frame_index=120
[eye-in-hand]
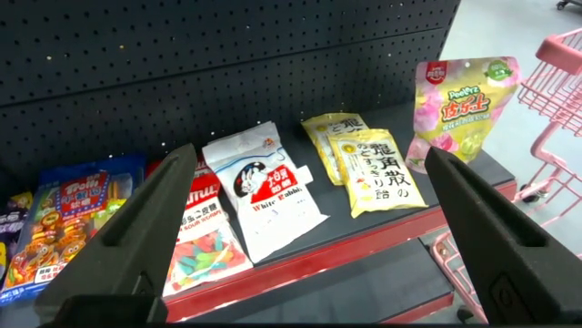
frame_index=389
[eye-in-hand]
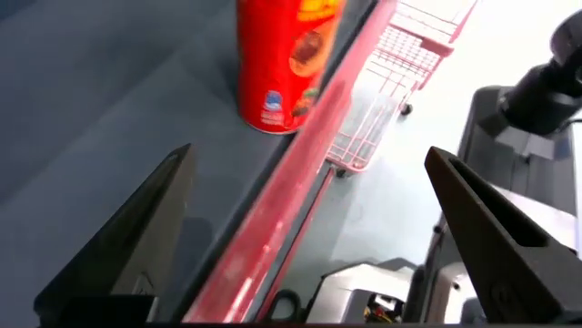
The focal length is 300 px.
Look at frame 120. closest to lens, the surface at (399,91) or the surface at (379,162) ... The surface at (379,162).
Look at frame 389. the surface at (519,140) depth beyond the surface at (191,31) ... 13.6 centimetres.
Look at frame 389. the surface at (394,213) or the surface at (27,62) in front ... The surface at (27,62).
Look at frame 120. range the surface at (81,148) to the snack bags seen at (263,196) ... 33.0 centimetres.
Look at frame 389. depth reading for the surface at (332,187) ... 126.8 centimetres.
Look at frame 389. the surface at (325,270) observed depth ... 110.7 centimetres.
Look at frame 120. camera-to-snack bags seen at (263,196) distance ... 47.3 centimetres.
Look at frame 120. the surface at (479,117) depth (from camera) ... 49.7 centimetres.
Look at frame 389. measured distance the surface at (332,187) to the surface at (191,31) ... 102.9 centimetres.
